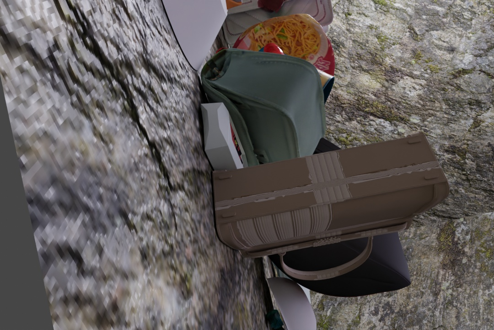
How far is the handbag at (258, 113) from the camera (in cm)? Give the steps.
Endpoints: (204, 91), (323, 91)
Actual size ≈ 11.9 cm
Apparent size = 323 − 204 = 119 px
Focal length ≈ 420 px
Distance = focal length × actual size ÷ apparent size = 420 × 11.9 ÷ 119 = 42.0 cm
